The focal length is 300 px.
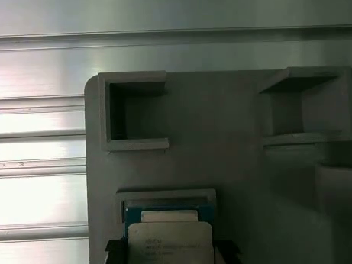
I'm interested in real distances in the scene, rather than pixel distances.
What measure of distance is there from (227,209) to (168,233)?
0.177ft

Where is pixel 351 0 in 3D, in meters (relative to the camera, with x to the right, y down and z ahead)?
(0.116, -0.086, 0.208)

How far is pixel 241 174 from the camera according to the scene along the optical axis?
0.616ft

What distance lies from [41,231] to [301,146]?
16.9cm

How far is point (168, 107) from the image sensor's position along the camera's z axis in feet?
0.610

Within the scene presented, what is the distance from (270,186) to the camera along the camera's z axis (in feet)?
0.621

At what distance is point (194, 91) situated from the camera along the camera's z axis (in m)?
0.188

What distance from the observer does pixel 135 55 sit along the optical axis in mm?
191

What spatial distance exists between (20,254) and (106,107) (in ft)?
0.371

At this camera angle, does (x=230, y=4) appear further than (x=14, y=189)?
Yes

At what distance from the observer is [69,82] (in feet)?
0.611

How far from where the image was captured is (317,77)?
0.159 meters

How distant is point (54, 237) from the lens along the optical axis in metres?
0.180

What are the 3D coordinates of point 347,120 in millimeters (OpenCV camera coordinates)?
(85, -6, 156)

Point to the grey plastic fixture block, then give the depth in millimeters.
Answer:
(237, 146), 188 millimeters

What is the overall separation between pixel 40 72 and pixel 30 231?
0.100 meters
